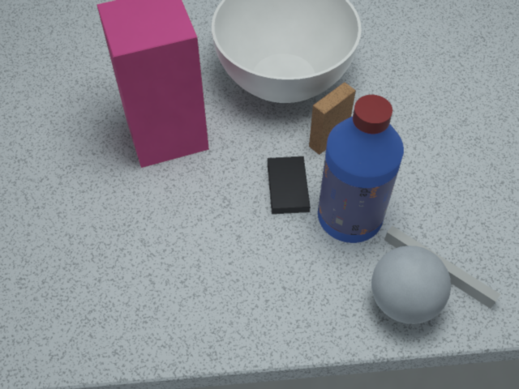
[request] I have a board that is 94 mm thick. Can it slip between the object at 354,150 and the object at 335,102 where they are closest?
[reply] No.
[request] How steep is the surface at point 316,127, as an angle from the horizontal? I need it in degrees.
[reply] 90
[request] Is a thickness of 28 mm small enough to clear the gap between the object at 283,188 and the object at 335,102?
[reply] No.
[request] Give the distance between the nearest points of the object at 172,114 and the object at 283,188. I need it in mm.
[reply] 63
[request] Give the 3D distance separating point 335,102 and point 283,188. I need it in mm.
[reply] 98
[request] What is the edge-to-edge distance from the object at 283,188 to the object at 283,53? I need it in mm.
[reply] 58
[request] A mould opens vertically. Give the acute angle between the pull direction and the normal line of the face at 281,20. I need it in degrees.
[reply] 56
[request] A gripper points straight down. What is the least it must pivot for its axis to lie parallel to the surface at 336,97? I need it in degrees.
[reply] 89
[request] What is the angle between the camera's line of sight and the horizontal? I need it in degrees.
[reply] 56
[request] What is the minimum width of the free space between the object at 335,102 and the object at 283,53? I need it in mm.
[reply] 11
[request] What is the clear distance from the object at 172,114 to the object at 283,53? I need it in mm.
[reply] 32
